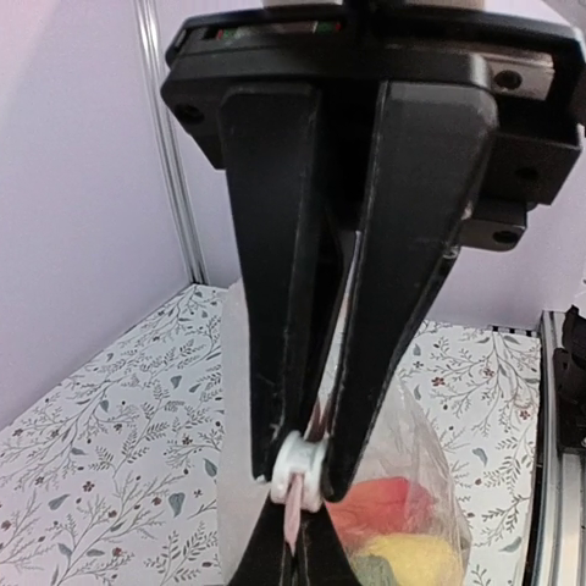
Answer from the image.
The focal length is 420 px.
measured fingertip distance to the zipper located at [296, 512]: 2.0 centimeters
